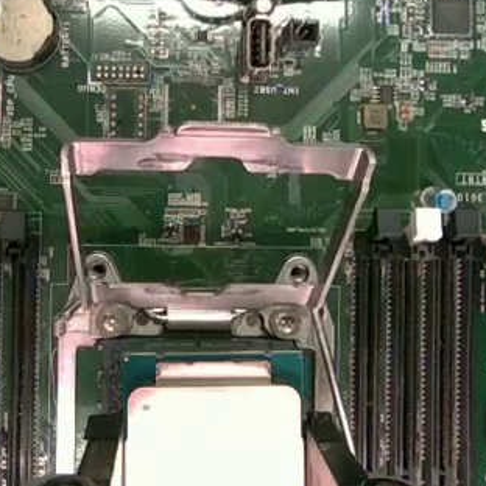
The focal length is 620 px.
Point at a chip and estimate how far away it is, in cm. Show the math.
Position in the image: (449, 8)
Edges: (432, 15), (471, 15)
Apparent size = 471 - 432 = 39 px
Actual size ~ 1.1 cm
Depth = focal length * actual size / apparent size = 620 * 1.1 / 39 = 17.5 cm
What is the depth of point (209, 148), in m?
0.117
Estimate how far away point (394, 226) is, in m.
0.157
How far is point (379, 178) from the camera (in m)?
0.174
